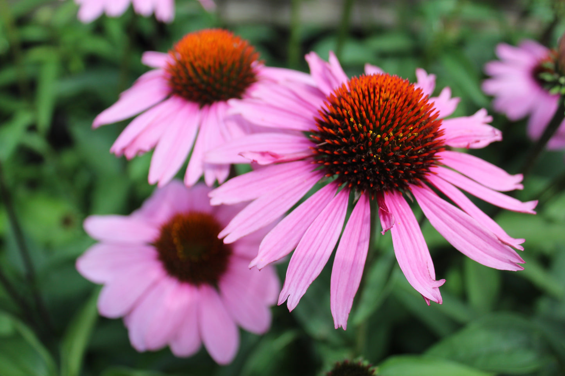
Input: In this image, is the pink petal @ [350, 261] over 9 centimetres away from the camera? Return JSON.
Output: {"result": true}
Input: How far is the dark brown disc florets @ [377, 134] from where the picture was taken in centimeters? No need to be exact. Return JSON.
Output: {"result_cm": 14}
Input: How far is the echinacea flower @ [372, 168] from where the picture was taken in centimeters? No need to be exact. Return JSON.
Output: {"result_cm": 13}
